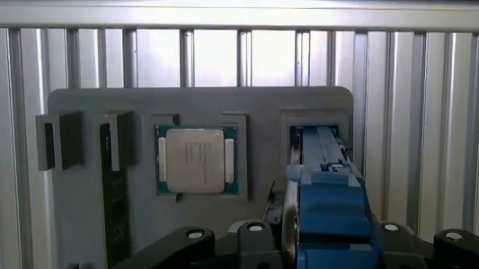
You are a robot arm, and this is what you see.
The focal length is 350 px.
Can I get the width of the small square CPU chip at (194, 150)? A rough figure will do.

0.04 meters

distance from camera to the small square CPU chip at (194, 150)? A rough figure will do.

0.22 meters

